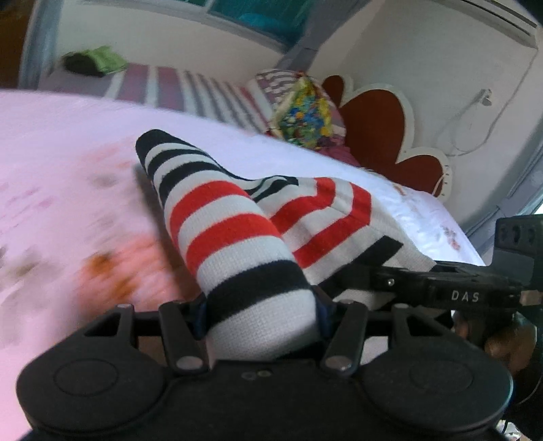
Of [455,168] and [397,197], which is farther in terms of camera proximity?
[455,168]

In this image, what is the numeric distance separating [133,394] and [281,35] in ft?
6.991

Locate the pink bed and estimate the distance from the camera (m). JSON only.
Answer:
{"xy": [61, 142], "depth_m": 0.233}

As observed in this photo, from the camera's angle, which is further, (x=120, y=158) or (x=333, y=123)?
(x=333, y=123)

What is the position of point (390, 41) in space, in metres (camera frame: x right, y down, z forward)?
(0.966, -1.455, 1.369)

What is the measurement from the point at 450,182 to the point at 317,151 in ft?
2.675

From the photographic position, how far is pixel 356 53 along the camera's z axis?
1.630 meters

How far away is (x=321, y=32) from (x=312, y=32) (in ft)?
0.265

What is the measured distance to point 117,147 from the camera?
0.928 ft

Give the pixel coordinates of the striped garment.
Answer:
(234, 233)

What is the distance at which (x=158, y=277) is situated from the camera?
202mm

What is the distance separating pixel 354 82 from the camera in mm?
1652

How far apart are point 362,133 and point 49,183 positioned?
175.0 cm

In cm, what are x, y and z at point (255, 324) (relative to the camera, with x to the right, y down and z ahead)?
(-0.4, 4.1, 10.4)

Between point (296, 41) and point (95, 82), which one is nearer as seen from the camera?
point (95, 82)

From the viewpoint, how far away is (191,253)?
0.143 meters

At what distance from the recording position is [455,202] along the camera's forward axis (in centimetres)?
110.6

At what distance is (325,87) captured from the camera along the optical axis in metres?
1.822

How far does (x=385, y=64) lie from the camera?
1438 millimetres
